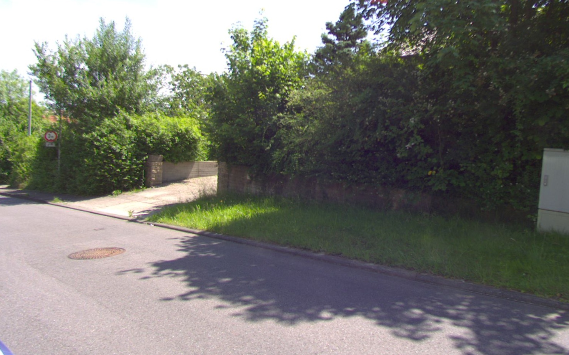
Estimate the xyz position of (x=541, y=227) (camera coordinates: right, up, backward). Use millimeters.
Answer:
(4213, -797, -6145)

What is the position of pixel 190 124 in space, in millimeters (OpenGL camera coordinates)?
(-4133, 2299, -17155)

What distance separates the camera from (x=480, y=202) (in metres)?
7.02

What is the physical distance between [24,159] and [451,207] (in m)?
27.5

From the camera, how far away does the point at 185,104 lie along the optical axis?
2400 cm

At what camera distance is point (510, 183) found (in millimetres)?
6766

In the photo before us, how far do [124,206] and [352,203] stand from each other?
25.8 feet

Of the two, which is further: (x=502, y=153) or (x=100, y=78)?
(x=100, y=78)

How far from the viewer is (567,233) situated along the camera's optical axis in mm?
5816

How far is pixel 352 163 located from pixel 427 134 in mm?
1949

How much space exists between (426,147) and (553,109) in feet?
6.60

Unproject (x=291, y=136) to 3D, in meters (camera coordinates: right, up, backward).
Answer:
(0.21, 1.10, -10.40)

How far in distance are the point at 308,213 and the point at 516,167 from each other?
396cm

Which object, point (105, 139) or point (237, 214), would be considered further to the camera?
point (105, 139)

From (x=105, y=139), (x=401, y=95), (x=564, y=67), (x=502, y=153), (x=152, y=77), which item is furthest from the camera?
(x=152, y=77)

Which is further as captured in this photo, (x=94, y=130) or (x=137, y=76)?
(x=137, y=76)

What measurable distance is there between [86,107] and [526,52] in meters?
17.5

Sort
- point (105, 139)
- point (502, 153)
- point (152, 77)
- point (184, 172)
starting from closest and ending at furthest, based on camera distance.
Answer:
point (502, 153) < point (105, 139) < point (184, 172) < point (152, 77)

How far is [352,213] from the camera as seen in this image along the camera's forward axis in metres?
7.62

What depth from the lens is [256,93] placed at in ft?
35.6

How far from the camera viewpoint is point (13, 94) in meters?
39.7

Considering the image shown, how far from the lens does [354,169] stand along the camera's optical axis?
29.2 ft

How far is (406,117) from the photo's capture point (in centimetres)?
737
